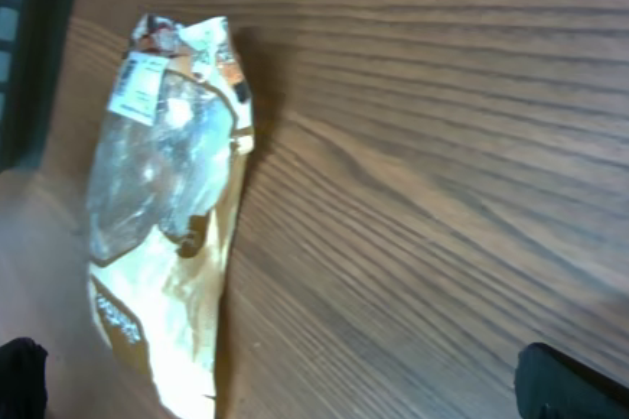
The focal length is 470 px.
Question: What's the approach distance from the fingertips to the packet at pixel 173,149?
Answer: 18.3 centimeters.

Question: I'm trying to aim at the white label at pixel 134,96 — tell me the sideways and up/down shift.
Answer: Left: 9.5 centimeters and up: 0.8 centimeters.

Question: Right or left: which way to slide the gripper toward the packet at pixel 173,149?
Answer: Left.

